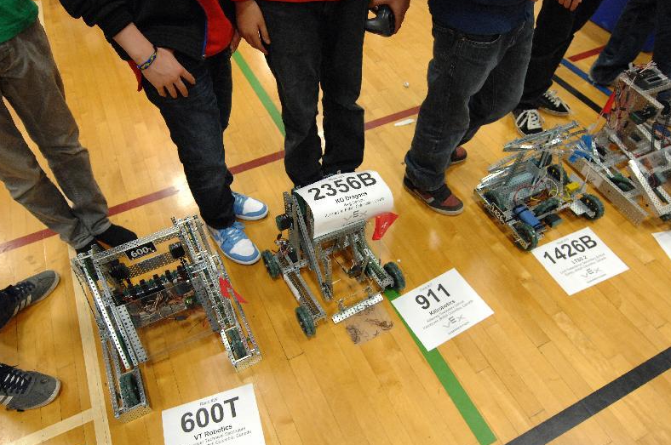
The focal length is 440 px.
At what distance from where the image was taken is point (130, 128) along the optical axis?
3.16m

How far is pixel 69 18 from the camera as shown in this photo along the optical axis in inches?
169

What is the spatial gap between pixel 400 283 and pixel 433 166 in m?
0.67

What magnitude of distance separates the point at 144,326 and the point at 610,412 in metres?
2.10

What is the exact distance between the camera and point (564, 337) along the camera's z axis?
2.08 meters

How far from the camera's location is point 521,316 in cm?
215

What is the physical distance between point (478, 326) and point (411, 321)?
1.05ft

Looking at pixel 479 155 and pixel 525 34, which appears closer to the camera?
pixel 525 34

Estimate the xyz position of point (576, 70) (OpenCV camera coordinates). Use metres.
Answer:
(1.94, -1.22, 3.54)

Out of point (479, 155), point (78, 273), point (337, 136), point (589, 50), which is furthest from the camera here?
point (589, 50)

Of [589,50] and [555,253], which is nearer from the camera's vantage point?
[555,253]

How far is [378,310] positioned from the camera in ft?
7.06

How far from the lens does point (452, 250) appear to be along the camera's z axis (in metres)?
2.39

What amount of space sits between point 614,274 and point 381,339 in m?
1.29

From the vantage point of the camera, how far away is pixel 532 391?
192 centimetres

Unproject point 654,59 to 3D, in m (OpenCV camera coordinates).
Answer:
(2.07, -1.05, 2.87)

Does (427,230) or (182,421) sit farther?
(427,230)

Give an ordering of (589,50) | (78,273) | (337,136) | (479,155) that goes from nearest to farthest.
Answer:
(78,273) < (337,136) < (479,155) < (589,50)

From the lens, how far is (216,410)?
1.85 metres

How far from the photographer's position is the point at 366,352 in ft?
6.64

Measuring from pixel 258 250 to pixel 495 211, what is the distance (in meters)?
1.34

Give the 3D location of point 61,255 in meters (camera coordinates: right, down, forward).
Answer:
(-1.54, 0.19, 2.43)

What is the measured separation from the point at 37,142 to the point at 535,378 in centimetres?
244
